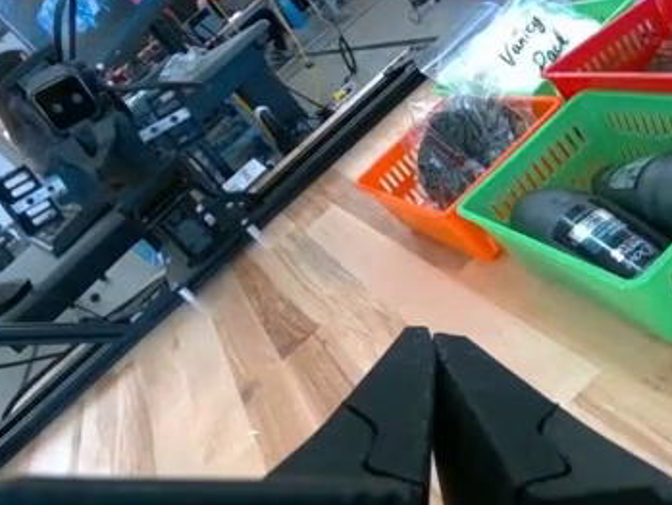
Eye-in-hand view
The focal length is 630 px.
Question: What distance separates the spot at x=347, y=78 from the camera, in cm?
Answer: Approximately 457.9 centimeters.

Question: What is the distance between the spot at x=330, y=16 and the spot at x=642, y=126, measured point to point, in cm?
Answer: Approximately 505.4 centimeters.

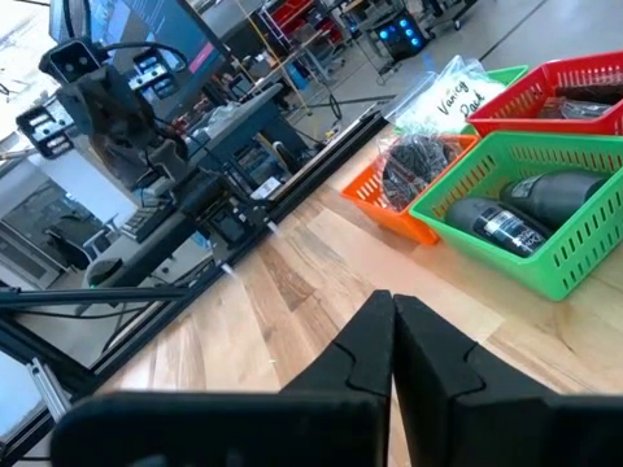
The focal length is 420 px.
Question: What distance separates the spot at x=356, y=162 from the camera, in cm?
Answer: Approximately 74.0 centimeters.

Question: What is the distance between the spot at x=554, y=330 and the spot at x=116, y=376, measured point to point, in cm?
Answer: Approximately 70.3 centimeters.

